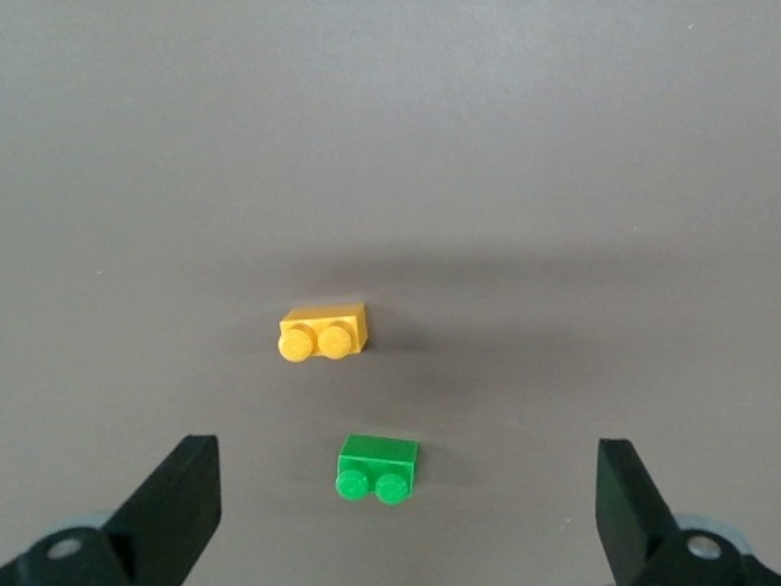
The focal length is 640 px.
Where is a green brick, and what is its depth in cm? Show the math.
Location: (374, 464)
Opposite edges: (337, 464), (414, 474)
Size in the image = sqrt((414 - 337)**2 + (474 - 464)**2) = 78 px
True size ~ 6.4 cm
Distance from the camera = focal length * true size / size in the image = 640 * 6.4 / 78 = 52.5 cm
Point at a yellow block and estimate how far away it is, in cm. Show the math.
Location: (331, 331)
Opposite edges: (281, 336), (366, 329)
Size in the image = sqrt((366 - 281)**2 + (336 - 329)**2) = 85 px
True size ~ 6.8 cm
Distance from the camera = focal length * true size / size in the image = 640 * 6.8 / 85 = 51.2 cm
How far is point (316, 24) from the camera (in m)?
0.52
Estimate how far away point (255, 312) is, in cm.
54.9
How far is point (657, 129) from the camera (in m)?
0.52
